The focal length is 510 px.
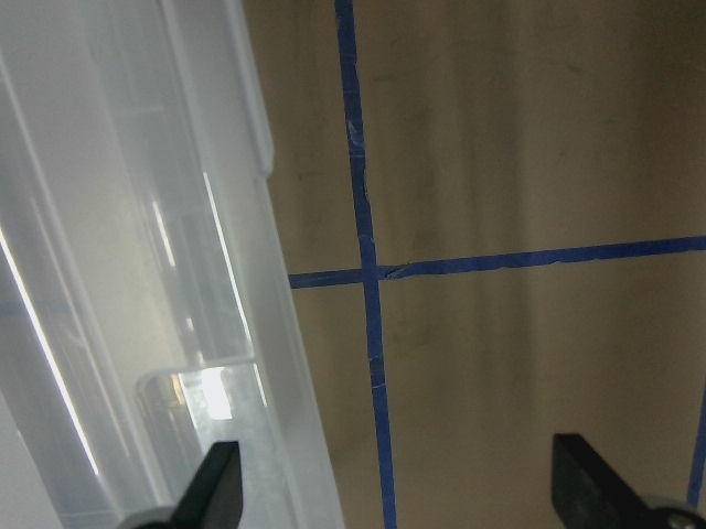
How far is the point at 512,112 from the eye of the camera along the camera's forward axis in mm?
303

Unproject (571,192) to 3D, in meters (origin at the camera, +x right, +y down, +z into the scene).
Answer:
(0.135, -0.045, 0.319)

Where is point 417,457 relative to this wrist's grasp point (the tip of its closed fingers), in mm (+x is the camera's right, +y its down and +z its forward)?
(35, 87, 223)

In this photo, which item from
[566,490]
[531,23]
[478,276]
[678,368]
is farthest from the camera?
[678,368]

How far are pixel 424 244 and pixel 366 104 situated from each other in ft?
0.31

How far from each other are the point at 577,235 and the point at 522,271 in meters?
0.04

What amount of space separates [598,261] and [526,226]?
5.5 centimetres

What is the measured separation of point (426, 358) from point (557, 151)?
159 millimetres

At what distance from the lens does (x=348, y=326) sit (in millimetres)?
347

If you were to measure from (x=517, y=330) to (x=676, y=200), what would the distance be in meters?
0.13

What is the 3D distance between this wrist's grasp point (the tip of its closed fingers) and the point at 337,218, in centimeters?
18.5

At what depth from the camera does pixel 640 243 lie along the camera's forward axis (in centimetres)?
33.0

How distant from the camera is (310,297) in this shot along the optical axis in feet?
1.11

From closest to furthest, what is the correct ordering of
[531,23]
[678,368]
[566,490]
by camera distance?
[566,490] < [531,23] < [678,368]

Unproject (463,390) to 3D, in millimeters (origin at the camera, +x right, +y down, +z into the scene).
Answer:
(77, 90, 365)

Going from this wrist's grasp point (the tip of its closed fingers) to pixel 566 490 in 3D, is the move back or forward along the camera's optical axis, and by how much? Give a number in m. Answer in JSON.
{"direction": "back", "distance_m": 0.025}

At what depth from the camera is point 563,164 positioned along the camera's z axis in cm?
31.3

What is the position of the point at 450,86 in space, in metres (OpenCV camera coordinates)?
(0.055, -0.103, 0.298)

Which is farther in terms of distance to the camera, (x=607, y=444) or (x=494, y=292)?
(x=607, y=444)

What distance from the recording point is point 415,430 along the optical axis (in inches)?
14.77

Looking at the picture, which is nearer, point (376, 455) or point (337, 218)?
point (337, 218)

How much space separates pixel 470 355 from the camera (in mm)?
355

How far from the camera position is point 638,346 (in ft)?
1.16

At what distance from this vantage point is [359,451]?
1.247 feet

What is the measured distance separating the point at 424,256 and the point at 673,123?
0.17 meters

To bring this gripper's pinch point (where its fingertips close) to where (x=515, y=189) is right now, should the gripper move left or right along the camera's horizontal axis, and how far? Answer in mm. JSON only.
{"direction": "right", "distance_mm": 88}
